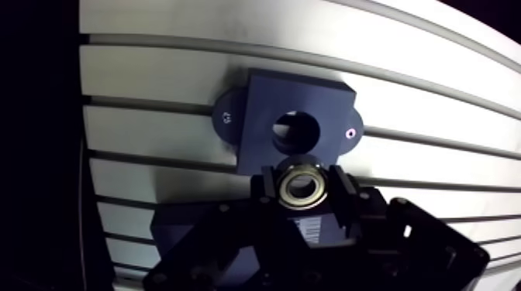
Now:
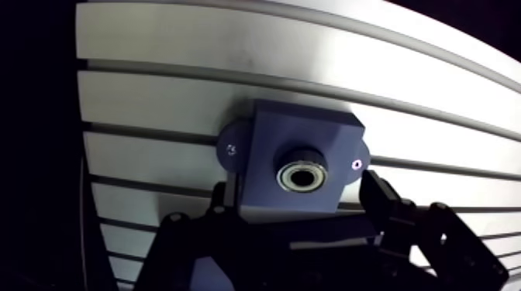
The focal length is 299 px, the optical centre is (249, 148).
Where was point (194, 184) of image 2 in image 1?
[191, 156]
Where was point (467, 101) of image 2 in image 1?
[458, 74]
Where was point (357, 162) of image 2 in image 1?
[351, 131]
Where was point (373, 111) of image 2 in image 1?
[364, 80]
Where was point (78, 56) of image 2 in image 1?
[81, 31]
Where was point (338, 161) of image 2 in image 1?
[331, 129]
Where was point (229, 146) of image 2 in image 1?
[225, 114]
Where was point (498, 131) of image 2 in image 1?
[491, 107]
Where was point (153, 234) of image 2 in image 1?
[151, 211]
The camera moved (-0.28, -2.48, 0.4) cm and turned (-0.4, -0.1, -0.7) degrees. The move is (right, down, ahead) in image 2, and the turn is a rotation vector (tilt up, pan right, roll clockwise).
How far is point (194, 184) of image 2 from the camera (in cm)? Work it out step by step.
In image 1: (191, 156)
Lens distortion: small
Without the rotation = (191, 156) rotated by (0.4, 0.1, 0.7) degrees = (191, 153)
Disparity in y = 153 − 184 = -31 px
Pixels from centre = 153 − 148 = 5 px
Depth = (focal length × move down − pixels from centre × move ahead) / disparity = (299 × (-2.48) − 5 × 0.4) / (-31) = (-741.52 − 2) / (-31) = -743.52 / (-31) = 24.0 cm
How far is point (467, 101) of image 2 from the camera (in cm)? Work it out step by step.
In image 1: (458, 74)
Lens distortion: too large to triangulate
Depth ≈ 20.7 cm
